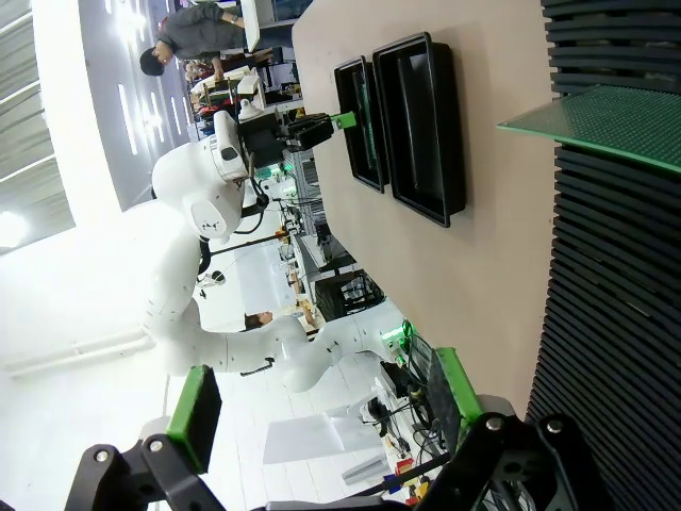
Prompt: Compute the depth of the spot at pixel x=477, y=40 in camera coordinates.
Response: 0.27 m

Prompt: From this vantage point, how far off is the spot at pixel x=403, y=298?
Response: 0.64 m

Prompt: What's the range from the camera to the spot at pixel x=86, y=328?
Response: 3.98 m

